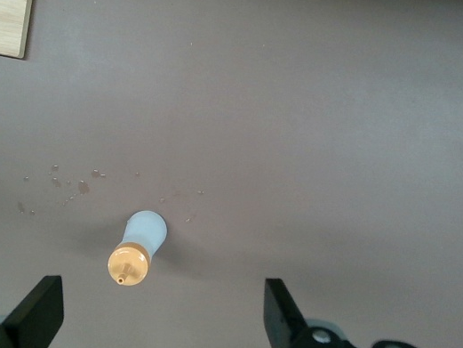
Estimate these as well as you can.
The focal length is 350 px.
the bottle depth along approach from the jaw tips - 14.3 in
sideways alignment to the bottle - 2.0 in left
